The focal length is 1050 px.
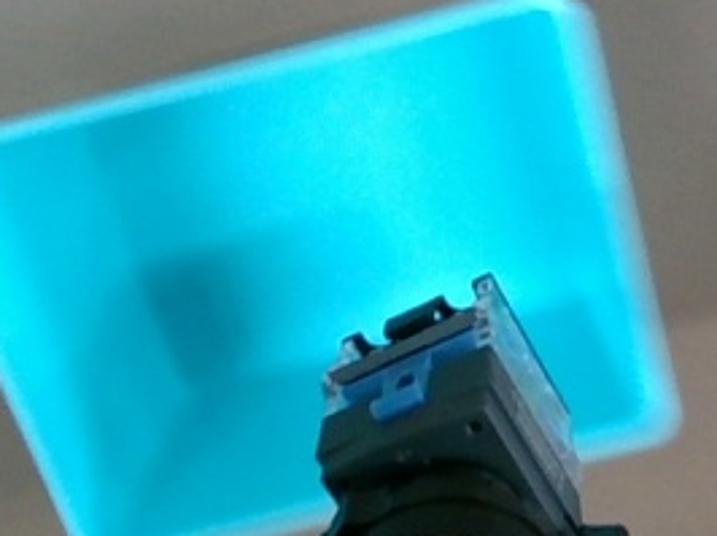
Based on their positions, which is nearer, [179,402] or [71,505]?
[71,505]

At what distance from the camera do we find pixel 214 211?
303 mm

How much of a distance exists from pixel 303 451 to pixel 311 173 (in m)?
0.075

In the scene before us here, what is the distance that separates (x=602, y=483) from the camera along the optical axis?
0.327m

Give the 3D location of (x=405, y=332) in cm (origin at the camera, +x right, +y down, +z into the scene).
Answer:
(0.9, 1.1, 18.4)

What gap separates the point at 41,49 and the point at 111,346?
0.266 feet

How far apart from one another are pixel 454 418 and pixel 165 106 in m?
0.171

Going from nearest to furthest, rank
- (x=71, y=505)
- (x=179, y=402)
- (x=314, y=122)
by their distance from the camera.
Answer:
(x=71, y=505) → (x=314, y=122) → (x=179, y=402)

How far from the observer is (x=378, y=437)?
0.503 feet

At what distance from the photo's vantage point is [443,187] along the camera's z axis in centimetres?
29.5

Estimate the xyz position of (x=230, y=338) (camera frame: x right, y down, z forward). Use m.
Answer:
(-0.036, 0.020, 0.317)

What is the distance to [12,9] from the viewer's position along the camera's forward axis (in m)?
0.288

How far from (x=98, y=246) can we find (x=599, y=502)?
0.556 ft

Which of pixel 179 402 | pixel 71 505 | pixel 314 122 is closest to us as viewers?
pixel 71 505

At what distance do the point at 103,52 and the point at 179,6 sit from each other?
24mm

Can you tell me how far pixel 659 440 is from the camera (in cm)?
32.0

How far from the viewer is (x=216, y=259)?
1.012 ft

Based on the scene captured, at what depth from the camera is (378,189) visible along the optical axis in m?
0.297

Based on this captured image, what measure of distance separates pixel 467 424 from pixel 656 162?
0.163m

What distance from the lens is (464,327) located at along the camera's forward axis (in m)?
0.174

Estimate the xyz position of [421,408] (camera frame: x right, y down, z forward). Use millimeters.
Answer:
(10, 20, 156)

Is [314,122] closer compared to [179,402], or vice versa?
[314,122]
